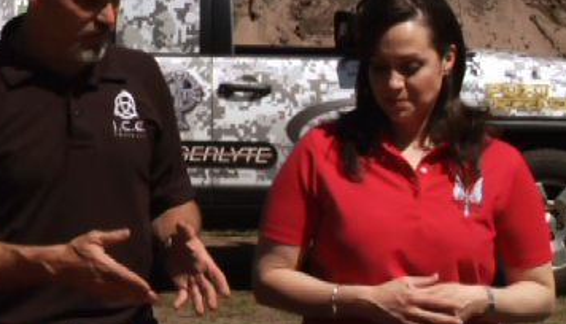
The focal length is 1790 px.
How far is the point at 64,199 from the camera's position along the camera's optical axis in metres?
3.74

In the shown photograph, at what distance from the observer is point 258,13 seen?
2174 centimetres

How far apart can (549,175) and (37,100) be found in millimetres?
6812

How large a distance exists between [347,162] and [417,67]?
0.83ft

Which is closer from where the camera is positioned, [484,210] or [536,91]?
[484,210]

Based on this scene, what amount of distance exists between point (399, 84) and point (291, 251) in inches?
17.0

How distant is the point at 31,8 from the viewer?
12.1 feet

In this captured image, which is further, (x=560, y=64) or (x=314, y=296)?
(x=560, y=64)

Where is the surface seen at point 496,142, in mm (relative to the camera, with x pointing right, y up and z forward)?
(467, 43, 3914)

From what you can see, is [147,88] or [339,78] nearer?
[147,88]

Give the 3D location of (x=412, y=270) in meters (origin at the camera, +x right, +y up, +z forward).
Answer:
(0.27, -0.23, 3.78)

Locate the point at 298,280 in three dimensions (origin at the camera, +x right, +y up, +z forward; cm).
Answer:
(3, -25, 381)

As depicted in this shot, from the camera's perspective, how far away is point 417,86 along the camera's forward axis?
3794mm

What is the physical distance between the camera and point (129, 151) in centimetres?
379

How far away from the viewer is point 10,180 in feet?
12.2

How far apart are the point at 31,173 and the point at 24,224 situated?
0.36 feet

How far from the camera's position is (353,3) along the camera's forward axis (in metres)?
22.0

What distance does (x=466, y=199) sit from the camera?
3.81 meters

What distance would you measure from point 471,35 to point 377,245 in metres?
18.5

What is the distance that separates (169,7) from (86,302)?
622 cm

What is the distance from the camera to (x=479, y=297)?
12.2 ft
